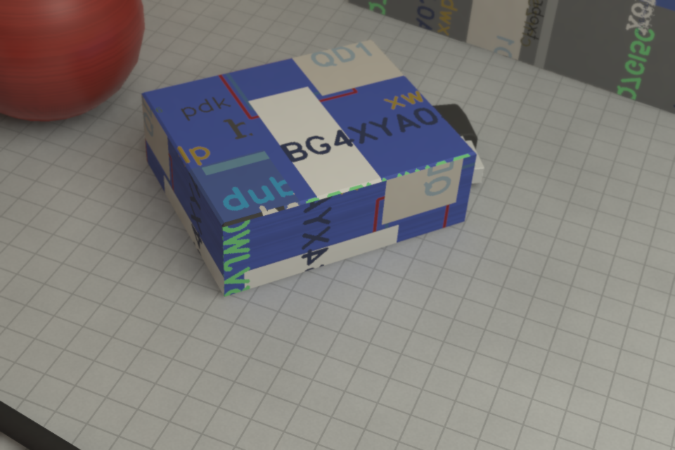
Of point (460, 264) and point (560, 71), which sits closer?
point (460, 264)

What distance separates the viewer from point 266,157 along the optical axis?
318 mm

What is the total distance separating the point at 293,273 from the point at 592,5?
0.15 meters

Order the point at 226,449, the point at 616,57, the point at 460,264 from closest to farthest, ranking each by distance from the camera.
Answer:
the point at 226,449 → the point at 460,264 → the point at 616,57

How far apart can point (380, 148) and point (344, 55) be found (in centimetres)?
5.1

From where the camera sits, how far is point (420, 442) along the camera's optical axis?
281 millimetres

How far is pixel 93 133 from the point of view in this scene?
1.210 feet

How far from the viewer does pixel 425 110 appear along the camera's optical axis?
1.114 feet

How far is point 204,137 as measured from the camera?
323 millimetres

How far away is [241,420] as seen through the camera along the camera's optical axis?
28.3 centimetres

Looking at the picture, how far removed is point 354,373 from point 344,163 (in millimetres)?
63

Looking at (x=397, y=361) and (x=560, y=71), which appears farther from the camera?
(x=560, y=71)

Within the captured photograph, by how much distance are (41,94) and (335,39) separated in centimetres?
12.7

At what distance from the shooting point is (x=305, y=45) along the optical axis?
1.367 feet

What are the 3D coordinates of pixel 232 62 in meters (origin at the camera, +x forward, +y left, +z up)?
(0.405, 0.040, 0.061)

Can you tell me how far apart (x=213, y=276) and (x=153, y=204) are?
39mm

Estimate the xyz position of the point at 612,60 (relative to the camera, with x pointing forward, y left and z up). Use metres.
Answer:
(0.395, -0.102, 0.061)

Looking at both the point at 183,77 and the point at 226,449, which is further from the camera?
the point at 183,77

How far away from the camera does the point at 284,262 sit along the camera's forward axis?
0.32 m

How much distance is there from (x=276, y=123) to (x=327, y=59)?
0.04 metres

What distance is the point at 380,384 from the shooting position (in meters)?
0.29

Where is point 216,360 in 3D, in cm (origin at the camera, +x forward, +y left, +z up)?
(29.7, 3.4, -3.8)

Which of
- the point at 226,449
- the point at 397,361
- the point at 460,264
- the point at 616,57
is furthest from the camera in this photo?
the point at 616,57
